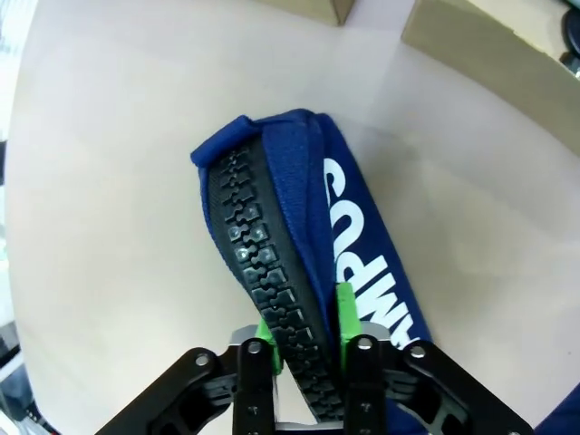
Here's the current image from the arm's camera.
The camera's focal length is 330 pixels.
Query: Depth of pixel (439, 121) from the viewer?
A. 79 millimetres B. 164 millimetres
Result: B
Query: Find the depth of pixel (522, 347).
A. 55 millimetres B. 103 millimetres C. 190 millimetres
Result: C
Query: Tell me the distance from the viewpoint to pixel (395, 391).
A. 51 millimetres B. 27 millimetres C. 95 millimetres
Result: C
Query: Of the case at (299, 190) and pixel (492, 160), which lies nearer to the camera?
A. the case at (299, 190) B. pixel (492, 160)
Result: A
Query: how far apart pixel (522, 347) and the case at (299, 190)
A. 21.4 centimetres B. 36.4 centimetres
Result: A
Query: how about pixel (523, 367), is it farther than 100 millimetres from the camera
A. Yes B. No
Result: A
